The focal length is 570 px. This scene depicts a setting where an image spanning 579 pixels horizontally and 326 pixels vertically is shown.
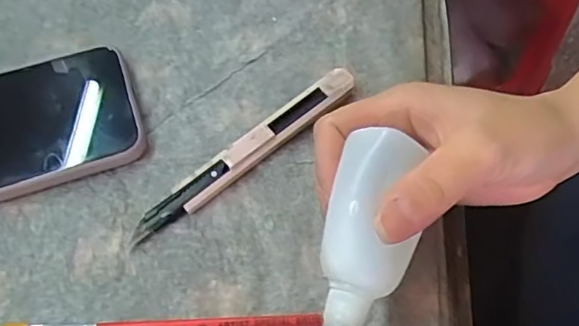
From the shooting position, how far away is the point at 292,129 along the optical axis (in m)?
0.294

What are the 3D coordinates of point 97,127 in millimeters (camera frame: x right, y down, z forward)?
(-100, -19, 294)

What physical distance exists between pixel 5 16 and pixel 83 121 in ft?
0.365

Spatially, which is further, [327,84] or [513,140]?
[327,84]

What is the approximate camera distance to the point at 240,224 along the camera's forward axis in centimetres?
27.9

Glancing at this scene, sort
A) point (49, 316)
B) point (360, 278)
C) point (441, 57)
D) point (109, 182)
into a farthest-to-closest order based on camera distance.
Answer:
point (441, 57)
point (109, 182)
point (49, 316)
point (360, 278)

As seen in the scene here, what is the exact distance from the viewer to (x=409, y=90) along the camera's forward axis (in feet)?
0.783

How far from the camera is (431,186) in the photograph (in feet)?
0.670

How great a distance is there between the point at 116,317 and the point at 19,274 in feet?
0.176

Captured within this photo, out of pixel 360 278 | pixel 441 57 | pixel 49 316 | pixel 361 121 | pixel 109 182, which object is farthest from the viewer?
pixel 441 57

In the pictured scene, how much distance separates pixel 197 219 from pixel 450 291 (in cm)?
12.7

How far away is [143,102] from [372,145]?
152 mm

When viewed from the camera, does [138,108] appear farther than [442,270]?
Yes

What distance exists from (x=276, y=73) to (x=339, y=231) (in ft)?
0.457

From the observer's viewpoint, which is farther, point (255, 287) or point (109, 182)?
point (109, 182)

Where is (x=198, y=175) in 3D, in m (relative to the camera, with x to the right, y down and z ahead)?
(-0.046, 0.006, 0.287)

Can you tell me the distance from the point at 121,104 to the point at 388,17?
16.3 cm

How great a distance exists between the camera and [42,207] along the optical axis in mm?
285

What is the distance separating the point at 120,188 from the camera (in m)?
0.290

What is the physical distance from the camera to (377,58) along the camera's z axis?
32.5 centimetres

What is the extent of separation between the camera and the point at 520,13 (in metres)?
1.080

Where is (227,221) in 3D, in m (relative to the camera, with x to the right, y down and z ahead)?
(-0.031, 0.029, 0.280)

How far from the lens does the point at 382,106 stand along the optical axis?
0.769ft
